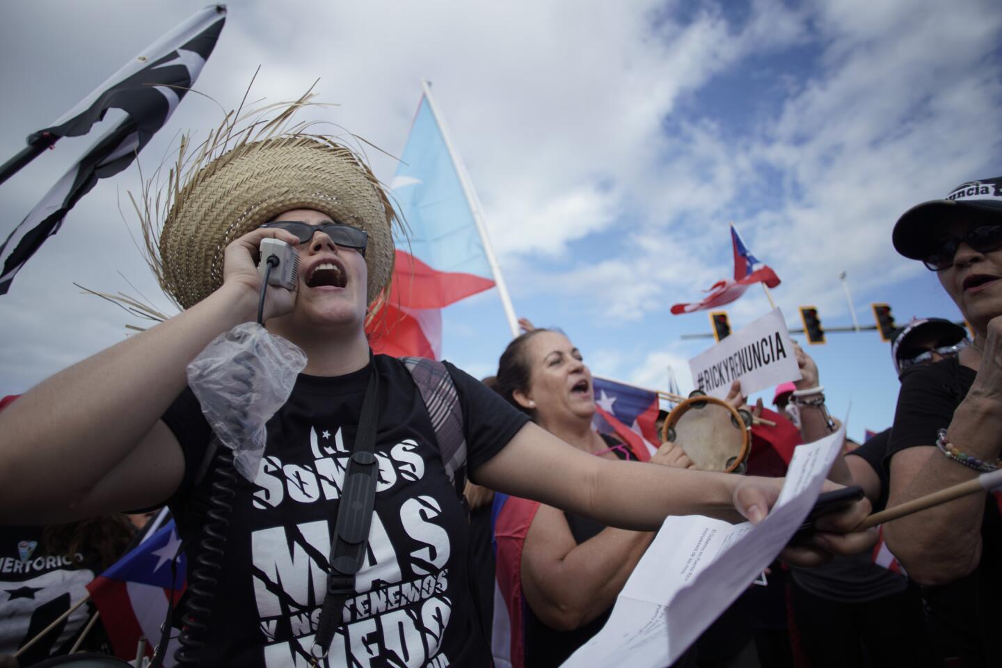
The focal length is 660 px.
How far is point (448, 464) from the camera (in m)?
0.86
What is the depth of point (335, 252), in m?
0.92
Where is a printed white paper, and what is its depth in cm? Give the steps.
Position in the image: (747, 358)
Opposite edges: (692, 382), (792, 342)
Size in pixels = √((792 - 692)² + (382 - 342)²) = 108 px
Actual size ≈ 27.7 cm
Depth = focal length × actual size / size in pixels = 660 × 27.7 / 108 = 169.3 cm
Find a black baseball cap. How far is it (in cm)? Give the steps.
Position in the image: (921, 334)
Opposite edges: (891, 348), (961, 325)
Size in pixels = √((961 - 891)² + (348 - 325)²) = 74 px
Actual size ≈ 19.1 cm
Depth = focal length × actual size / size in pixels = 660 × 19.1 / 74 = 170.4 cm
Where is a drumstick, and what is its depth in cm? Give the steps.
Position in the image: (51, 626)
Opposite edges: (14, 657), (89, 594)
Size in pixels = √((89 - 14)² + (657 - 594)²) = 98 px
Actual size ≈ 18.7 cm
Depth = focal length × actual size / size in pixels = 660 × 18.7 / 98 = 125.9 cm
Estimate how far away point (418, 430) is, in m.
0.86
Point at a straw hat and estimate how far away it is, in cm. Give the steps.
Position in the image: (259, 200)
Opposite edges: (145, 226), (375, 178)
Size in pixels = √((375 - 145)² + (226 - 178)²) = 235 px
Actual size ≈ 35.3 cm
Depth = focal length × actual size / size in pixels = 660 × 35.3 / 235 = 99.1 cm
